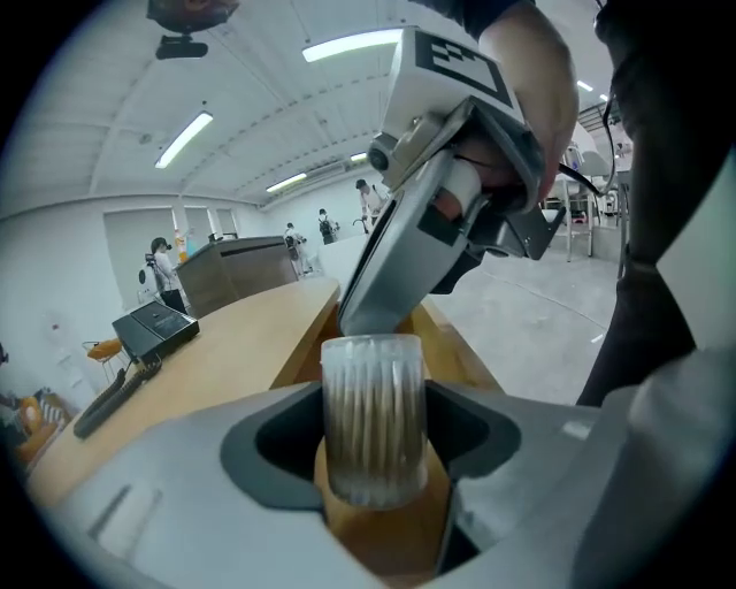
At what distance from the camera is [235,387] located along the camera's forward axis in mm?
93

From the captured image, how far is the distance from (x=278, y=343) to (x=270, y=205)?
6.301m

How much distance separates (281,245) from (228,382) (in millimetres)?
1544

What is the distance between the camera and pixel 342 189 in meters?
4.652

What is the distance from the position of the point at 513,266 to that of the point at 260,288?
2.092 metres

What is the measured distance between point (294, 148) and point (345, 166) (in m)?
1.663

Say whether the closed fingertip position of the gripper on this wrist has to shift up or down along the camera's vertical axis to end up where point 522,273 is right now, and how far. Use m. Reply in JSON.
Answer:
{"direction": "up", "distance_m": 0.250}

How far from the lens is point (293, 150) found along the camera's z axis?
2.934 metres

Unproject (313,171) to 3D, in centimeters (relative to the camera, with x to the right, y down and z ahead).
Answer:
(-153.2, -338.9, 397.4)

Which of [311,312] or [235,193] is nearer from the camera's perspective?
[311,312]

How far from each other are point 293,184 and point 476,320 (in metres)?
5.720

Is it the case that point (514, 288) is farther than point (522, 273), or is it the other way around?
point (522, 273)

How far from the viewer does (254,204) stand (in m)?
4.599

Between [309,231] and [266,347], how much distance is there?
5.636m

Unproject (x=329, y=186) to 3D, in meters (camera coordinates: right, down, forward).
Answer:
(-1.217, -3.309, 4.623)

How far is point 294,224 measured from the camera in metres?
4.993

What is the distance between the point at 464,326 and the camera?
0.817 metres

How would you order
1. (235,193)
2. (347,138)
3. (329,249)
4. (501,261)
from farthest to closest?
(235,193) > (347,138) > (329,249) > (501,261)

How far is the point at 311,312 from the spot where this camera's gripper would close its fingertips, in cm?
11.8

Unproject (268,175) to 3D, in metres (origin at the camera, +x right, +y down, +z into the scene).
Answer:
(-2.603, -3.126, 3.536)

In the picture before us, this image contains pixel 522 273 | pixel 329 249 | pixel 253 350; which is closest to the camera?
pixel 253 350

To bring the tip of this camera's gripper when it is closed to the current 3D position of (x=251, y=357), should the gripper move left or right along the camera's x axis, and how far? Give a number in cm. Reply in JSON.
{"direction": "left", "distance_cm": 10.9}

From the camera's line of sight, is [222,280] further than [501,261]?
No

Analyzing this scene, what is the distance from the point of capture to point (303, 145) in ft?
9.461

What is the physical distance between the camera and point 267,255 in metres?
1.170

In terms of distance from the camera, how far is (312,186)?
4529 millimetres

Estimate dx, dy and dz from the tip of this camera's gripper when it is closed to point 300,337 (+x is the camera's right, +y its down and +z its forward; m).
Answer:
(-0.067, -0.019, 0.031)
